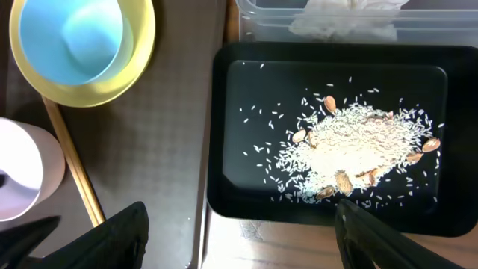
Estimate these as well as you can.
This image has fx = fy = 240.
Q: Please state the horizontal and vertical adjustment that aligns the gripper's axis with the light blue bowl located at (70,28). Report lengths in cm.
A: Left 21.0 cm and up 6.6 cm.
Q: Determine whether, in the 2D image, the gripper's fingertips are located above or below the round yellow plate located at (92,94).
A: Below.
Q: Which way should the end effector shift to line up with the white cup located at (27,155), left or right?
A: Left.
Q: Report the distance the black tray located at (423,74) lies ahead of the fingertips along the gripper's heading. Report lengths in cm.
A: 20.3 cm.
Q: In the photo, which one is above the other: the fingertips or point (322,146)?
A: Point (322,146).
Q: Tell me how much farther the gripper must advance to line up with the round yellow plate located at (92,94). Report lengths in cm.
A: 21.9 cm.
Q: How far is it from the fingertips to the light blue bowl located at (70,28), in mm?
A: 336 mm.
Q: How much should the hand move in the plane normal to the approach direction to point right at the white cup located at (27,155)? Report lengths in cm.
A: Left 27.6 cm and down 8.6 cm.
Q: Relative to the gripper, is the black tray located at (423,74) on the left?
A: No.
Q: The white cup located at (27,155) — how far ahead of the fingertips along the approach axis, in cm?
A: 20.0 cm.
